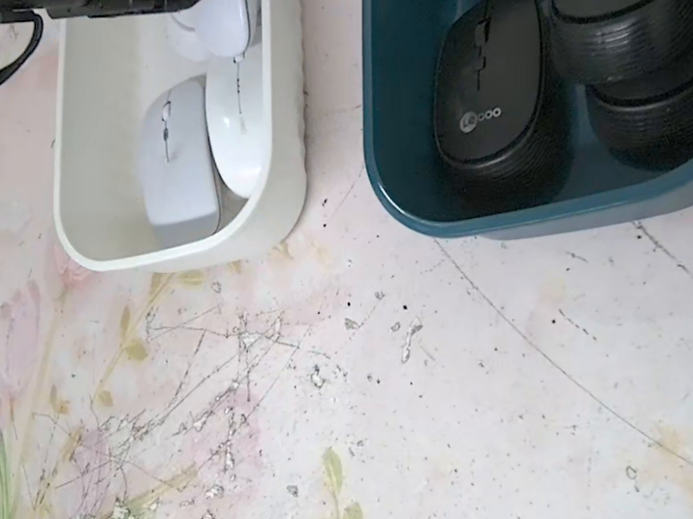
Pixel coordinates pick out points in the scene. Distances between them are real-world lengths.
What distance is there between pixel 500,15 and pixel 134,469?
A string stretched from pixel 500,15 to pixel 134,469 would measure 377 millimeters.
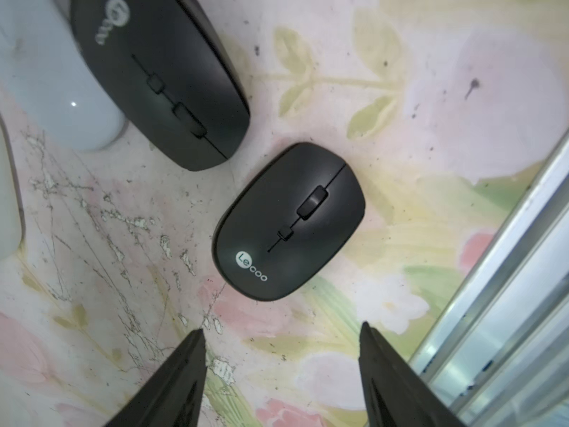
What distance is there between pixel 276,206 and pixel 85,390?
A string stretched from pixel 276,206 to pixel 85,390 would measure 329 millimeters.
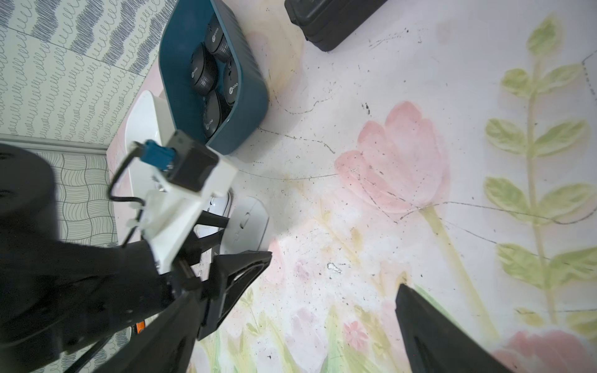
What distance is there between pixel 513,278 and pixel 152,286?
A string stretched from pixel 513,278 to pixel 152,286 would measure 278 millimeters.
